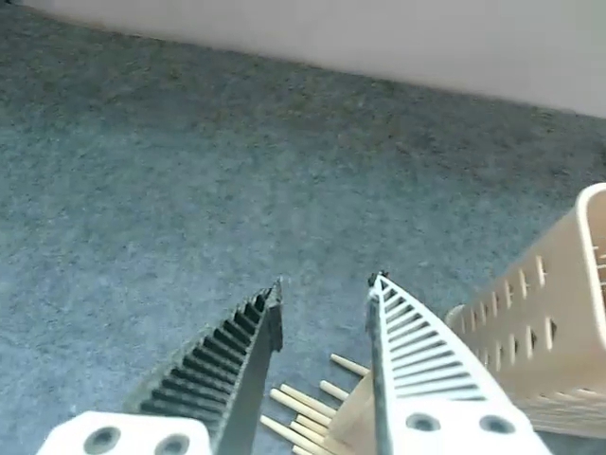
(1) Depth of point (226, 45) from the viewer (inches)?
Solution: 16.4 in
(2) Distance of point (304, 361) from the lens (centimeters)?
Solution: 28.2 cm
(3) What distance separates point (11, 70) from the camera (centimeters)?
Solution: 40.1 cm
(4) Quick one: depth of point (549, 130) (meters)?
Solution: 0.369 m
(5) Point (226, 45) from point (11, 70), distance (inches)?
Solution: 8.0 in
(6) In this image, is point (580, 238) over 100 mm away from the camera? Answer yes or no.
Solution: yes
